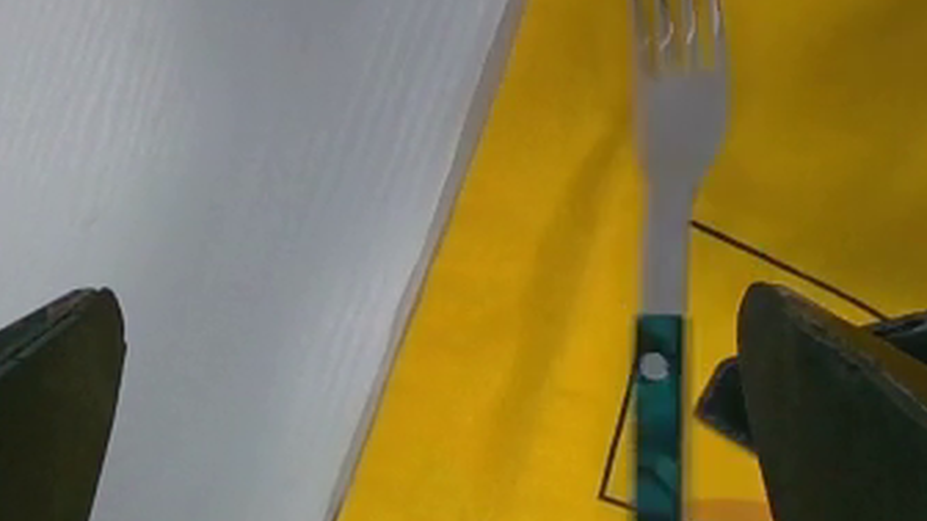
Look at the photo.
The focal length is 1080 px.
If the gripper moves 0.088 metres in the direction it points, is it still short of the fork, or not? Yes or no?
Yes.

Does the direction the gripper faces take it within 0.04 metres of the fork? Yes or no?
No.

